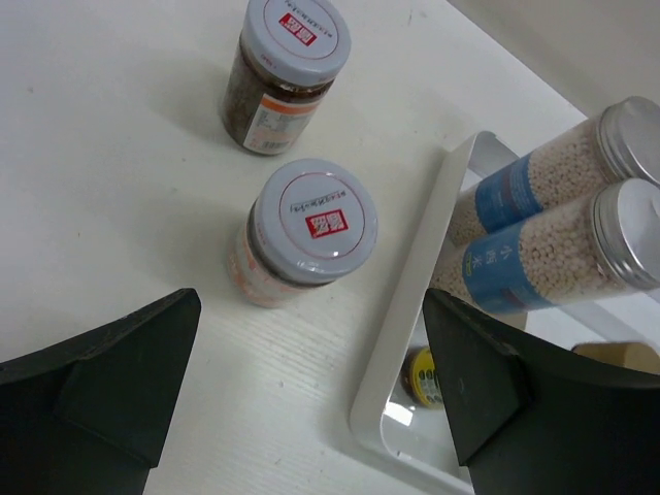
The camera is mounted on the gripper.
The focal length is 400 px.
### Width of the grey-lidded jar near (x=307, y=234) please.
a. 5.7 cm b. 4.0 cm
a

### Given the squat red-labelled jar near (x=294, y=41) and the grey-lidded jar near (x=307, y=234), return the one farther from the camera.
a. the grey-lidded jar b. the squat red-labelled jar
b

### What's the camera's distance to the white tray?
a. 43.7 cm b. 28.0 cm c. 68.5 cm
b

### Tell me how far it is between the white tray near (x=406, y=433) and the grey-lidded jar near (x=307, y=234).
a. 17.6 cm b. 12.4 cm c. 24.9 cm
a

